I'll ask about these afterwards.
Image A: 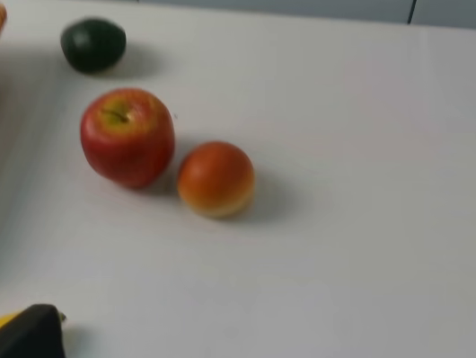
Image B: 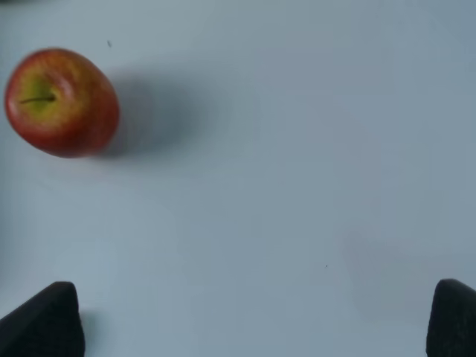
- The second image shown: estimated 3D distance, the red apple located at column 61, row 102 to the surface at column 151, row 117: 97 millimetres
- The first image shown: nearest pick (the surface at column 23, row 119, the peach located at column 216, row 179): the peach located at column 216, row 179
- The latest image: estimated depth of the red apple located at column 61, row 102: 322 millimetres
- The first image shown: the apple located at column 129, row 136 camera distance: 443 millimetres
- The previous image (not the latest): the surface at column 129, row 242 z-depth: 450 millimetres
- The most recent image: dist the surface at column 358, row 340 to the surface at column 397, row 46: 257 millimetres
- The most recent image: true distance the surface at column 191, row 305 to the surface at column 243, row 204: 95 millimetres
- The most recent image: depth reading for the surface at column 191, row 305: 378 millimetres
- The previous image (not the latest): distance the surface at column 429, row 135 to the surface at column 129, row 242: 298 millimetres
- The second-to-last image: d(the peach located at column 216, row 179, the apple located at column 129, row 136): 79 millimetres
